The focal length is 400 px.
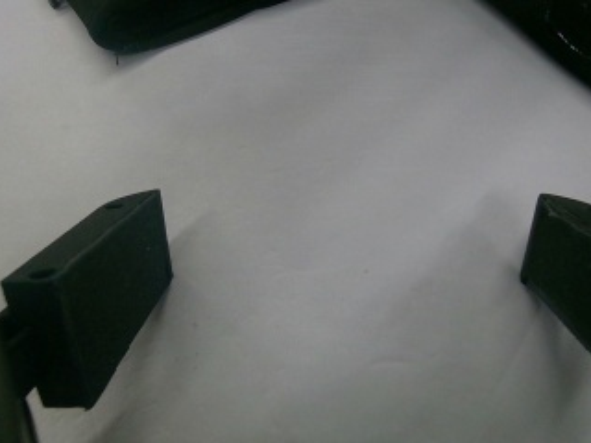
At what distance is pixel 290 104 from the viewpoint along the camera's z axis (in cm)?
12.2

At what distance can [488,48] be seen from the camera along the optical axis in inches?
5.09

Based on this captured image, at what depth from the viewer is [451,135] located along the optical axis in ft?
0.378

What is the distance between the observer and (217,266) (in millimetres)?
101

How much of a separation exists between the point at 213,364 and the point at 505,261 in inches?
2.97

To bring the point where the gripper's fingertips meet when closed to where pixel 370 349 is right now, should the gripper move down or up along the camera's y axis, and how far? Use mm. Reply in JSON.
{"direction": "down", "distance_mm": 34}

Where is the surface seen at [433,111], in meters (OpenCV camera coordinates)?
(0.042, -0.033, 0.119)

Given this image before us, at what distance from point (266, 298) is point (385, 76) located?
0.259 feet

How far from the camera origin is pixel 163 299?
0.322ft

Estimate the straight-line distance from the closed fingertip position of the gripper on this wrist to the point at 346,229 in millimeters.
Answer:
8

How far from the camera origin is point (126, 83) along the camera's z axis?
0.127 metres

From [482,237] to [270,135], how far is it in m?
0.065

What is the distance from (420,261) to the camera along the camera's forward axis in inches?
3.92

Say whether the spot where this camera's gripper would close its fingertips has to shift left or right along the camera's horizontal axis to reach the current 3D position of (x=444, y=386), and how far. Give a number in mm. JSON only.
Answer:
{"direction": "right", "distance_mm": 21}

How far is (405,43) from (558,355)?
0.103 m

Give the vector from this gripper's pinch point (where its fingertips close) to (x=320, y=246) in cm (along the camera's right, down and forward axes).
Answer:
(-0.5, 1.1, -0.5)

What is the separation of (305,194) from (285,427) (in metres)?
0.056

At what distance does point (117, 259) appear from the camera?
72 mm

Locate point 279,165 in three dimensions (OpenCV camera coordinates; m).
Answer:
(-0.004, -0.016, 0.113)

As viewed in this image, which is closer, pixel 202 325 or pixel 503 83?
pixel 202 325

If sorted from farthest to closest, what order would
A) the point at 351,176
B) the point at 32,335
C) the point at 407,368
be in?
1. the point at 351,176
2. the point at 407,368
3. the point at 32,335

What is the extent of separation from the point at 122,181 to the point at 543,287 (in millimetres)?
107

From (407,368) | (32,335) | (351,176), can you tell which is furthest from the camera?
(351,176)

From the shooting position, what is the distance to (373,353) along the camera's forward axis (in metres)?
0.091

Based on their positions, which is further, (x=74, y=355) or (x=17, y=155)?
(x=17, y=155)

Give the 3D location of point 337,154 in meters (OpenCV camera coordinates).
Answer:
(0.012, -0.019, 0.114)

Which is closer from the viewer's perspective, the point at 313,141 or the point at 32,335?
the point at 32,335
